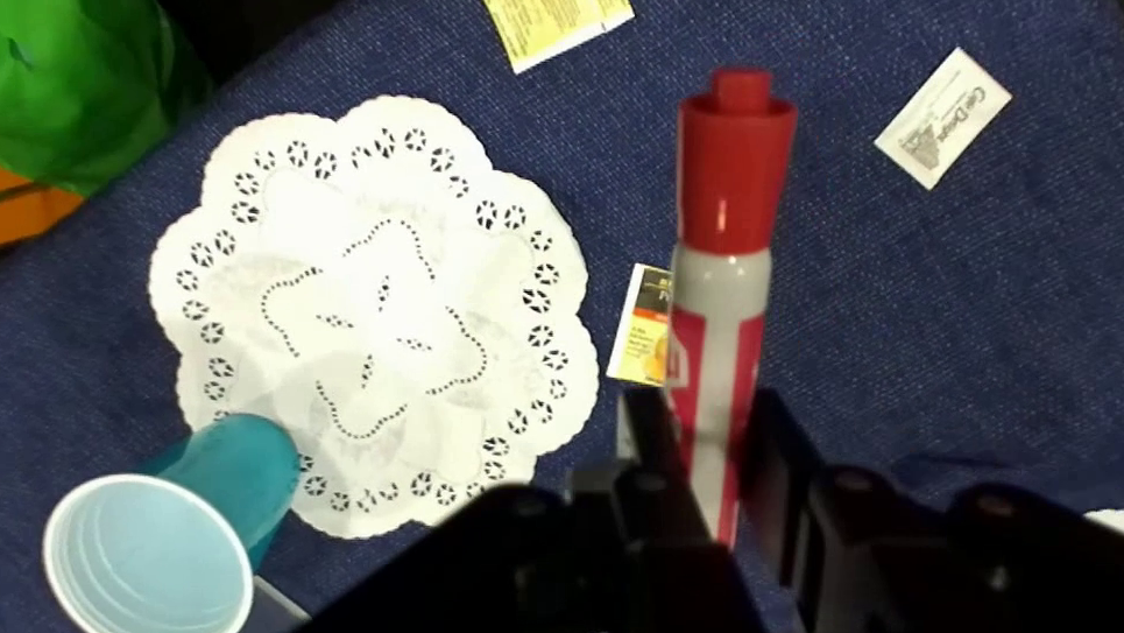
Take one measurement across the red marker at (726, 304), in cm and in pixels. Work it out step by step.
Real size ≈ 1.6 cm
Edge pixels: (672, 296), (765, 310)
Apparent size = sqrt((765 - 672)^2 + (310 - 296)^2) = 94 px
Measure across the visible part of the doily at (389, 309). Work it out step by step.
Real size ≈ 23.2 cm
Edge pixels: (179, 368), (581, 257)
Apparent size = sqrt((581 - 179)^2 + (368 - 257)^2) = 417 px
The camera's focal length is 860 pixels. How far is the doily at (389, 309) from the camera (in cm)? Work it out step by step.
Distance from the camera = focal length * real size / apparent size = 860 * 23.2 / 417 = 47.8 cm
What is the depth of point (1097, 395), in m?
0.464
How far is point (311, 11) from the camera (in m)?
1.134
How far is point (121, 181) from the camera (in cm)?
45.4
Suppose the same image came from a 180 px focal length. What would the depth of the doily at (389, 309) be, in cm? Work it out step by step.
Distance from the camera = focal length * real size / apparent size = 180 * 23.2 / 417 = 10.0 cm
